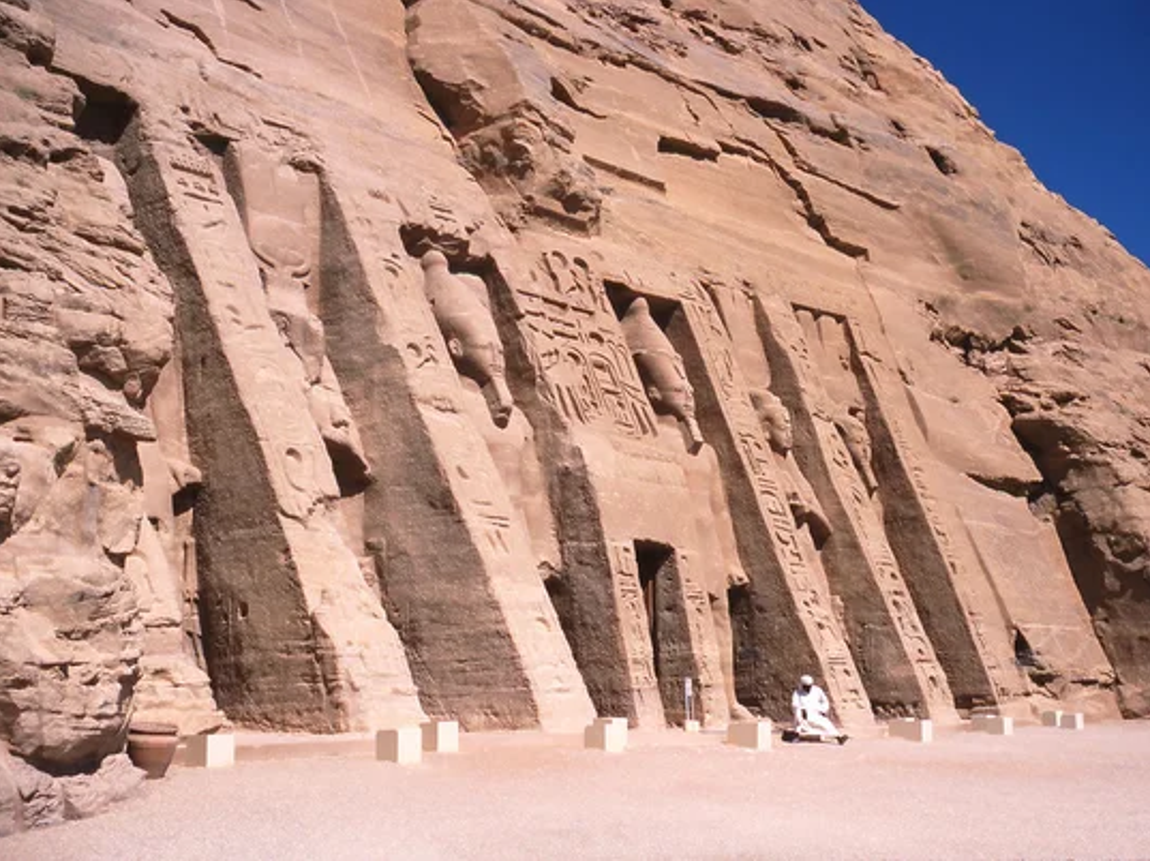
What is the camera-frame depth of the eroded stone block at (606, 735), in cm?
1145.3
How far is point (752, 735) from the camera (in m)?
12.828
